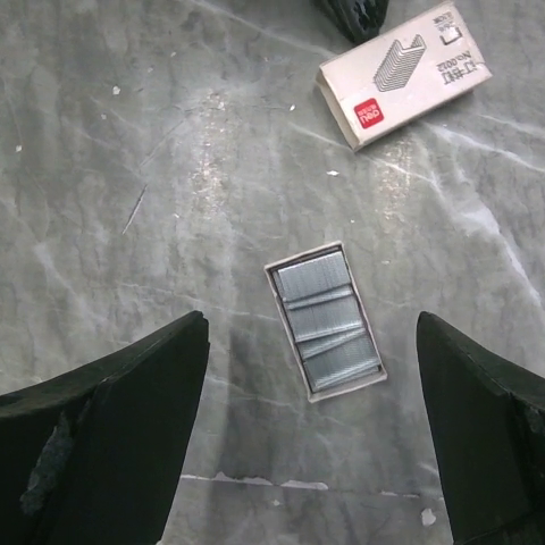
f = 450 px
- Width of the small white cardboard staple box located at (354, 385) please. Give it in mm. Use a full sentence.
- Side to side, the width of the small white cardboard staple box located at (354, 385) is about 32 millimeters.
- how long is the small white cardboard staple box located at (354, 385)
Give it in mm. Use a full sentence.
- End to end, the small white cardboard staple box located at (354, 385) spans about 57 millimeters.
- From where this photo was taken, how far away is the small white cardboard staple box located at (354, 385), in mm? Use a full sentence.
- The small white cardboard staple box located at (354, 385) is at a depth of 176 millimeters.
